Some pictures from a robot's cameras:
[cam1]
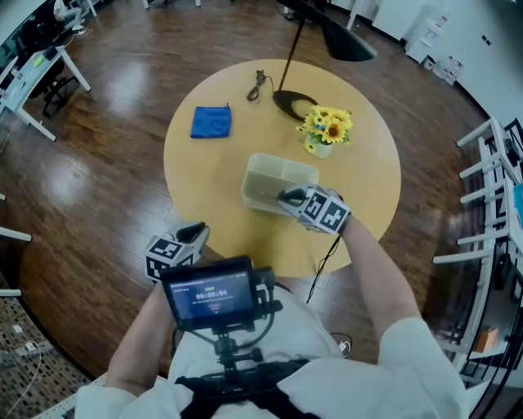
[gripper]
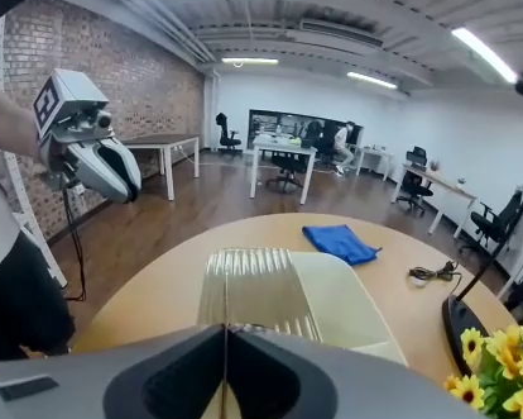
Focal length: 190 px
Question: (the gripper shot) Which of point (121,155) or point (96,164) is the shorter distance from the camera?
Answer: Point (96,164)

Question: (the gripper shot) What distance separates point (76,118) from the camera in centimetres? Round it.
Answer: 18 cm

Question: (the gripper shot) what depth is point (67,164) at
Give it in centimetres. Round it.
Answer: 18 cm

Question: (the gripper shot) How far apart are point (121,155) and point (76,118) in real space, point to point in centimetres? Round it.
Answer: 9 cm

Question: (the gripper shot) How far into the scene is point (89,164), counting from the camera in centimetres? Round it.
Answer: 19 cm

